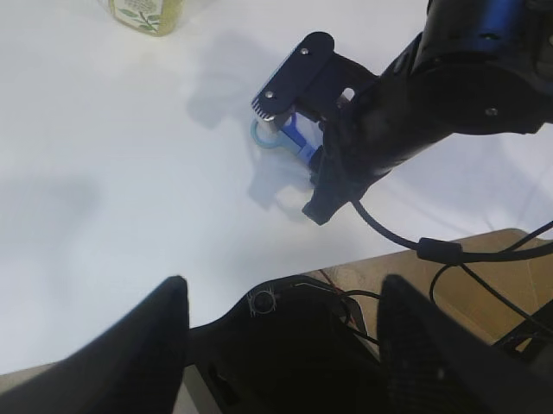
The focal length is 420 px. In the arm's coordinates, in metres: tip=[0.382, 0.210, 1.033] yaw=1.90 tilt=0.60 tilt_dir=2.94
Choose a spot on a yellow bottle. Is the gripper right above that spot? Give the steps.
Yellow bottle: at (154, 17)
Going straight down, the gripper lands at: (181, 268)
Offset right in the picture ≈ -0.034 m
Offset up in the picture ≈ 0.213 m
Picture right, in the arm's axes = (cos(yaw), sin(yaw)) = (cos(1.90), sin(1.90)) = (-0.323, 0.946)
Picture up, in the arm's axes = (-sin(yaw), cos(yaw)) = (-0.946, -0.323)
Move = offset right * picture right + offset up * picture up = -0.034 * (-0.323, 0.946) + 0.213 * (-0.946, -0.323) = (-0.191, -0.101) m
Goal = tip + move = (0.382, 0.210) + (-0.191, -0.101) = (0.191, 0.109) m
Length of the move = sqrt((-0.191)^2 + (-0.101)^2) = 0.216 m
Lined up (within 0.02 m)? 0.216 >= 0.02, so no
